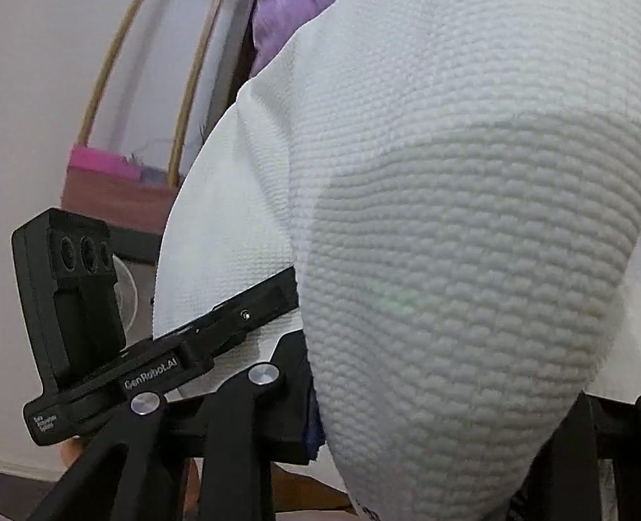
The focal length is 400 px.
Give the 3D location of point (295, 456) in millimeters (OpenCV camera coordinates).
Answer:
(-6, 38, 72)

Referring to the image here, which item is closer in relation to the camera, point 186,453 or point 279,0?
point 186,453

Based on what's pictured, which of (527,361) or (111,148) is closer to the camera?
(527,361)

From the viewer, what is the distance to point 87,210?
154.7 centimetres

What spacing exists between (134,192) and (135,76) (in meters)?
0.929

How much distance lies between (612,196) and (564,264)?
0.013 meters

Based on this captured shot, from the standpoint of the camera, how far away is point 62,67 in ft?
5.730

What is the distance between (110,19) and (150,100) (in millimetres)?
631

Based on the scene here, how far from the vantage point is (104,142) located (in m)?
1.943

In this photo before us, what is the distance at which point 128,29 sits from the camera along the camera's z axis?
68.04 inches

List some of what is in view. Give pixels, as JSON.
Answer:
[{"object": "garment", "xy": [481, 180]}]

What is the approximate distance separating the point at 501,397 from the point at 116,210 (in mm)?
1833

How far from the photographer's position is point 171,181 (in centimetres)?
176.8

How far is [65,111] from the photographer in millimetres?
1770

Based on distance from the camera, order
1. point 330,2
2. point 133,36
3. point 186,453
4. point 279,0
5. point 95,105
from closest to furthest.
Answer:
point 186,453
point 330,2
point 279,0
point 95,105
point 133,36

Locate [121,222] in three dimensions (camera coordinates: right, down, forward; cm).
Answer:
(-89.7, -13.5, 163.4)

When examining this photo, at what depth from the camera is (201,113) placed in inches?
86.83

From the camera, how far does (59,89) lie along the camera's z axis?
5.721ft
